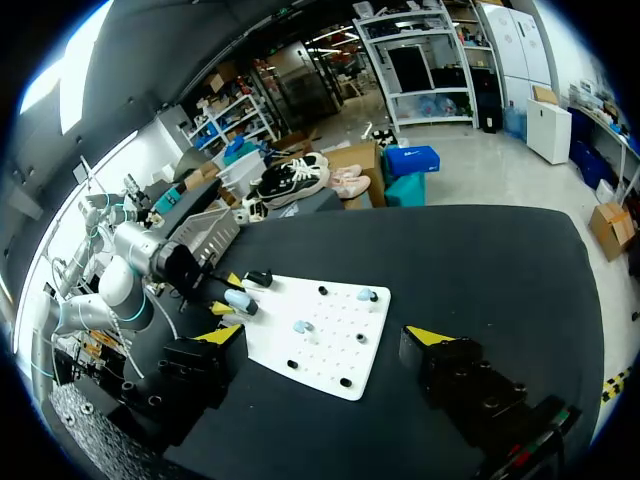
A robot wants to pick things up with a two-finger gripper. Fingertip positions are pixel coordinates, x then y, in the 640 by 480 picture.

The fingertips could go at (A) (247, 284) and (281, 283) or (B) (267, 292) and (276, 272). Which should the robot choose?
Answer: B

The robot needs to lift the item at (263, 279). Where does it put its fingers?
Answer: [[259, 292], [271, 270]]

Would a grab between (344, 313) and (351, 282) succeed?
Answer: No

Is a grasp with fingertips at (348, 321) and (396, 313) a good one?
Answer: No

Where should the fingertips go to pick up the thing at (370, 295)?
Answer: [[366, 311], [371, 286]]

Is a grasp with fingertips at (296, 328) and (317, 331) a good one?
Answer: Yes

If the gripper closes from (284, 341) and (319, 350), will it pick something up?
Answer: No

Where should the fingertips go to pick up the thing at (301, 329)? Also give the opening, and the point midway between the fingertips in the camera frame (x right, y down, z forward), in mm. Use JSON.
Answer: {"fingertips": [[292, 326], [323, 333]], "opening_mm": 54, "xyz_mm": [-24, 111, 280]}

